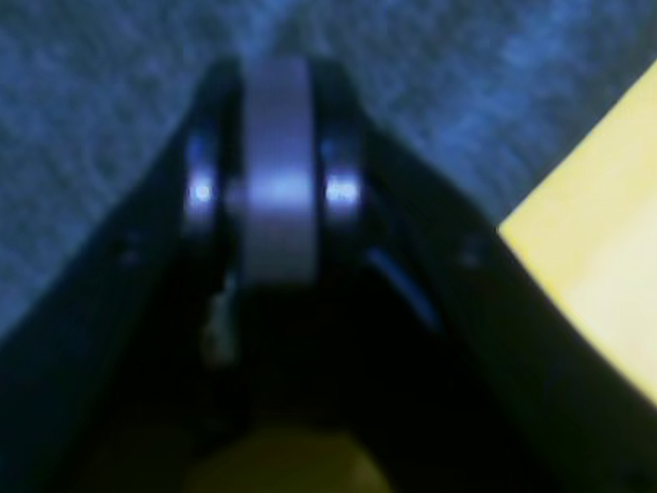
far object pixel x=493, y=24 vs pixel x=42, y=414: pixel x=493, y=24
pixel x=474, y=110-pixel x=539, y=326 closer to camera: pixel x=539, y=326
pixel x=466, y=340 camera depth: 0.072 metres
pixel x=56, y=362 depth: 0.068 metres
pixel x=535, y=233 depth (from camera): 0.120 metres
